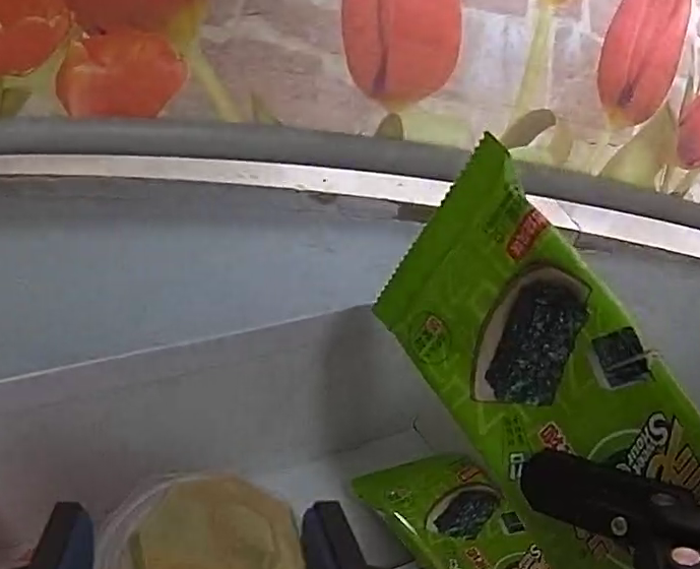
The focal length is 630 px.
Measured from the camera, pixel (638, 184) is 35.5 cm away.
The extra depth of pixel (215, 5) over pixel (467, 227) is 6.2 cm.
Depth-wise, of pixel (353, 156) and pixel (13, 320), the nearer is pixel (353, 156).
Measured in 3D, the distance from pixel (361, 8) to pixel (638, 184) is 20.2 cm.
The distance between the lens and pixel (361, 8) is 26.4 cm.
